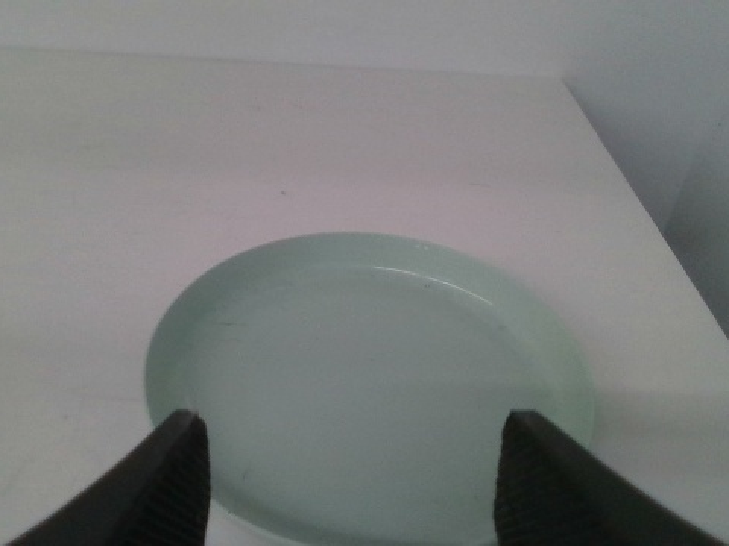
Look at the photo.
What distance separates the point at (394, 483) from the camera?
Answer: The depth is 267 mm.
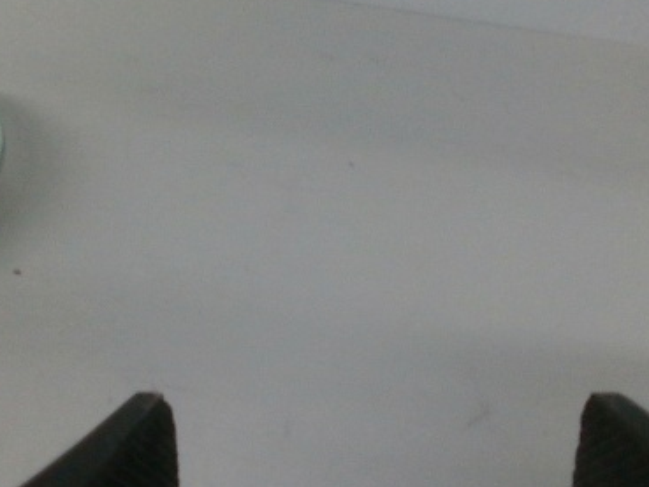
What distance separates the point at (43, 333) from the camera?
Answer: The depth is 339 mm.
